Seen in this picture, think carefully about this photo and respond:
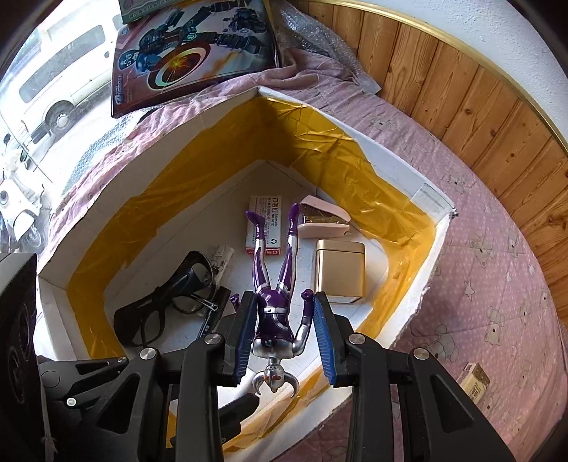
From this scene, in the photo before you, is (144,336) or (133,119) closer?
(144,336)

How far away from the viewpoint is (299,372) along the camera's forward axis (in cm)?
18.7

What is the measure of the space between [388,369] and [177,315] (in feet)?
0.70

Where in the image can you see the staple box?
(264, 225)

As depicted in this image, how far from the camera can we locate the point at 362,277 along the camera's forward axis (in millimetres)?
182

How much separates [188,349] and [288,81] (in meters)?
0.49

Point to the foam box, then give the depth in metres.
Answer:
(440,227), 0.140 metres

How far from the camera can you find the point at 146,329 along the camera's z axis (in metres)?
0.20

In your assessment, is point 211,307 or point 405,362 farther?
point 211,307

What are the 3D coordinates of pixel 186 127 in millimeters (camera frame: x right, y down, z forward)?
(-89, -104, 166)

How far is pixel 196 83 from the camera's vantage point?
0.37 metres

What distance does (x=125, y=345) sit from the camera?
0.17 metres

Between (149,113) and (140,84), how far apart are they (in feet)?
0.38

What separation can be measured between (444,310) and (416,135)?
32.5 centimetres

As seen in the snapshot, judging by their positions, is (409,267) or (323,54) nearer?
(409,267)

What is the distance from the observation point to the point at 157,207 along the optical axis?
0.654 ft

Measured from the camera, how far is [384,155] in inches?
6.07

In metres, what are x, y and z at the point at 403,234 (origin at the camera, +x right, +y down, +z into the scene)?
(0.120, -0.007, 0.197)

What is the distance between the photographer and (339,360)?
0.226 ft
